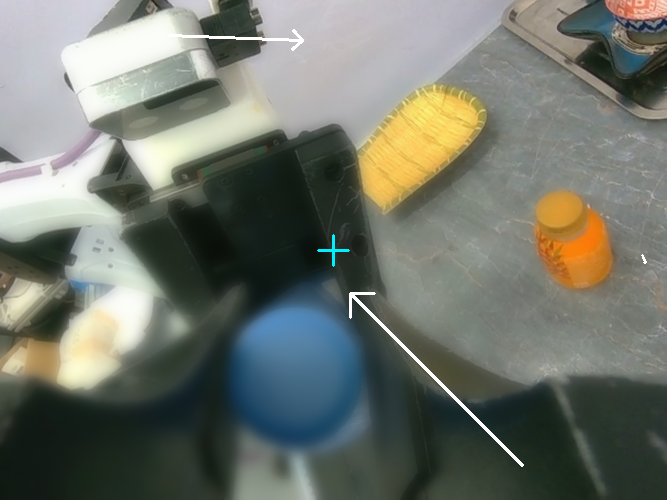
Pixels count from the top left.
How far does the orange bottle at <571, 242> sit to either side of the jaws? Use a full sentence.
Centering the tool tip on the orange bottle at <571, 242> calls for a sideways translation of 24 centimeters to the right.
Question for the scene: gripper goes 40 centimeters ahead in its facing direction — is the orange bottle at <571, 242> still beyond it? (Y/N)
N
